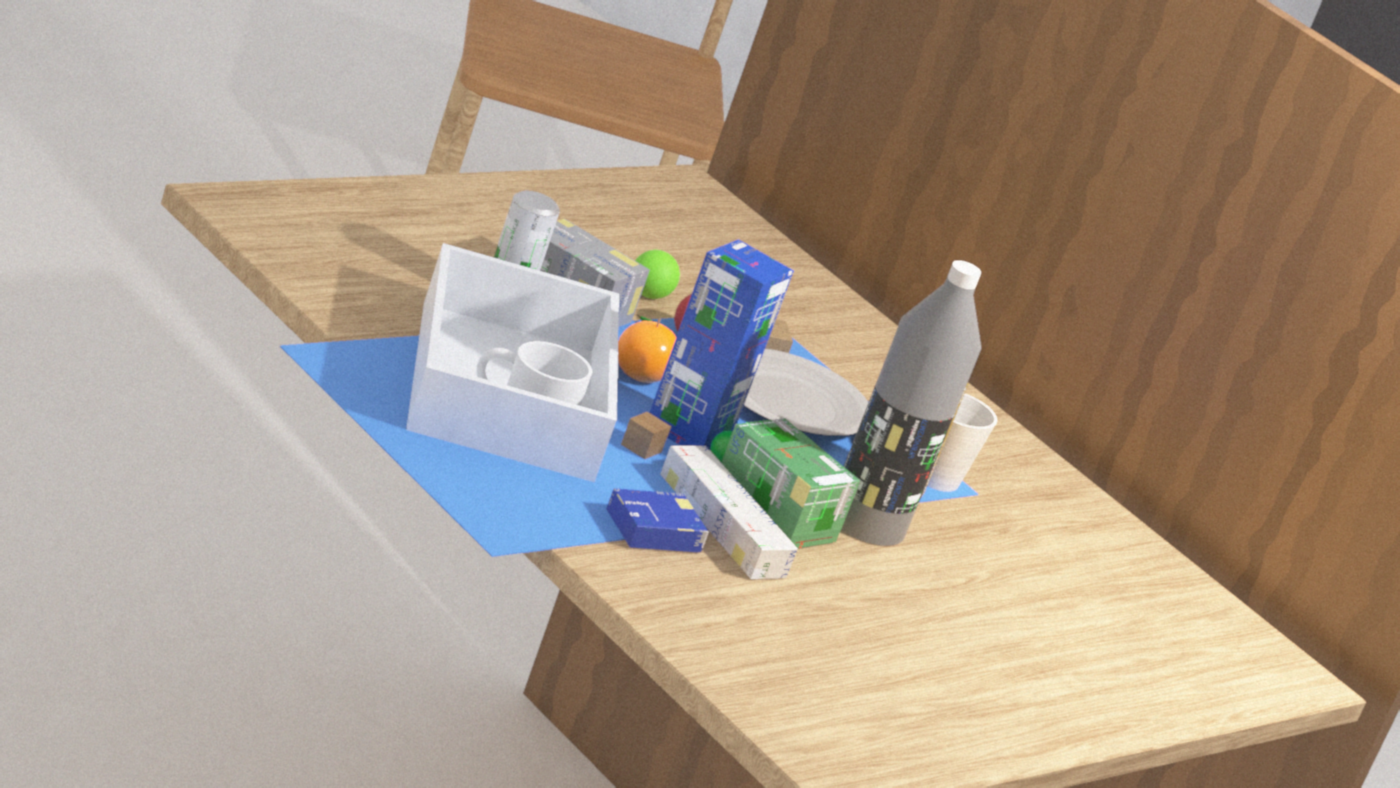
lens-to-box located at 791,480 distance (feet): 11.4
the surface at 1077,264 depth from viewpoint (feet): 12.8
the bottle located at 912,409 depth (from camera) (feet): 11.5
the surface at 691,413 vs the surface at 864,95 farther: surface at 864,95
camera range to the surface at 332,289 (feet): 12.1
